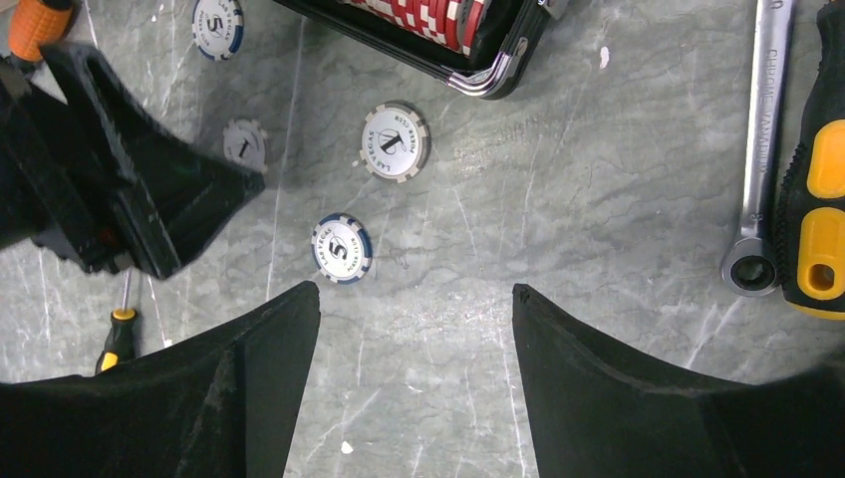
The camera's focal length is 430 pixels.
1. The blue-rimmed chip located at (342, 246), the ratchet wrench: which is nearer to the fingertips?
That would be the blue-rimmed chip.
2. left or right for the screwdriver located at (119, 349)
The answer is left.
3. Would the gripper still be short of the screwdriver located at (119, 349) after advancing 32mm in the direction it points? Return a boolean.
True
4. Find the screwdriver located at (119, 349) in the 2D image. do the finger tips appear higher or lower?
The finger tips are higher in the 2D image.
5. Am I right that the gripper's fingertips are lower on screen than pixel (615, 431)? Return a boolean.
False.
